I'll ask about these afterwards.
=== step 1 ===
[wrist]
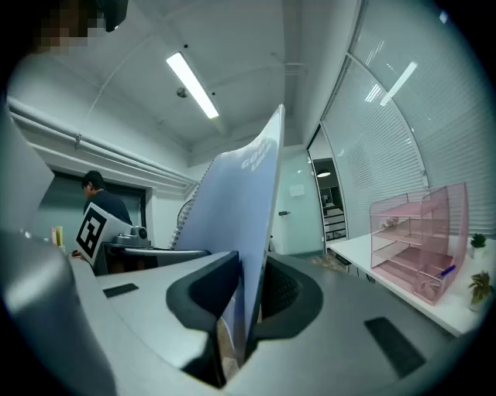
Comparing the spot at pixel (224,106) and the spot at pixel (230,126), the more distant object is the spot at pixel (230,126).
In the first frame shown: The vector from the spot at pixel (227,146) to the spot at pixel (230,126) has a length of 60 cm.
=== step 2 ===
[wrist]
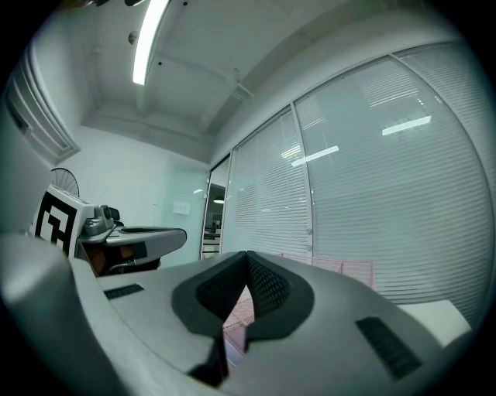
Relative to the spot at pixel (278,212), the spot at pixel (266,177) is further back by 19 cm.
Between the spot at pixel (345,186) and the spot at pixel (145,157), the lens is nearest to the spot at pixel (345,186).
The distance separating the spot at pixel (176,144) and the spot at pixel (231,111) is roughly 136 cm.
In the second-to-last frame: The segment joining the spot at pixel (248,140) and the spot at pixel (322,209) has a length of 234 cm.
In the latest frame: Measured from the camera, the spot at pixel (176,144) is 211 cm away.
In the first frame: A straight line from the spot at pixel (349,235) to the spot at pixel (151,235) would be 323 cm long.
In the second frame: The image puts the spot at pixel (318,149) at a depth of 70 cm.
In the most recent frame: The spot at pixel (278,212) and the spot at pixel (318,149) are 54 cm apart.
